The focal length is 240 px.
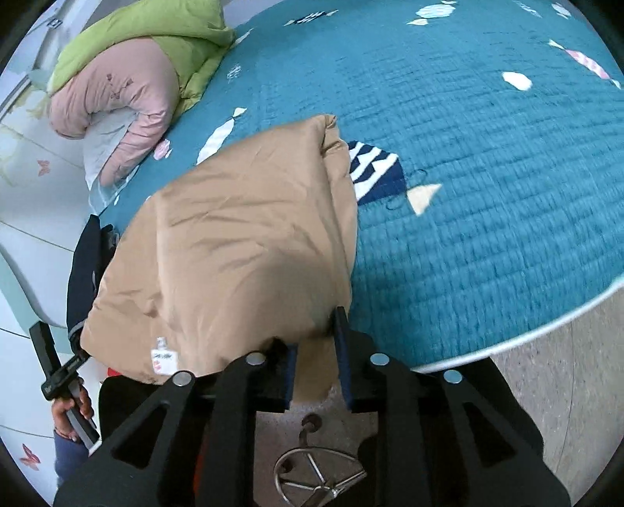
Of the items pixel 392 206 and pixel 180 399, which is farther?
pixel 392 206

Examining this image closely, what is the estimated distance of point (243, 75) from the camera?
0.420 m

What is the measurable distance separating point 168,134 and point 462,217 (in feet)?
2.357

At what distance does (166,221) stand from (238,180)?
0.078 meters

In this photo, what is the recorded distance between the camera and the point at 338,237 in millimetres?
178

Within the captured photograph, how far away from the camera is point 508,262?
0.461ft

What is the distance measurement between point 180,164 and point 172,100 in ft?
0.766

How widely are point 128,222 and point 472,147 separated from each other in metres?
0.736

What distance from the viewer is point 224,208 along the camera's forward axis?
18.2 cm

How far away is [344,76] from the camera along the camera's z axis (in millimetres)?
273

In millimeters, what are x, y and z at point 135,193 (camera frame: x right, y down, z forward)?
(-504, -176, 532)

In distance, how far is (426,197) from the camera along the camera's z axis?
0.608ft

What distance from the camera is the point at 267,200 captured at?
0.179 metres

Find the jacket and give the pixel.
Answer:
[234, 242]

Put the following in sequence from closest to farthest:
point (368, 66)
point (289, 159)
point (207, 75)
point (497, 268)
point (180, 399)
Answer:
point (180, 399), point (497, 268), point (289, 159), point (368, 66), point (207, 75)

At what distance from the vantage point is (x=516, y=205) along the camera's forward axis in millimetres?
144

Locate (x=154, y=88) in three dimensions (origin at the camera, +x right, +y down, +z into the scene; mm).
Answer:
(-396, -416, 389)

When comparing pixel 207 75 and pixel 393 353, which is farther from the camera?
pixel 207 75
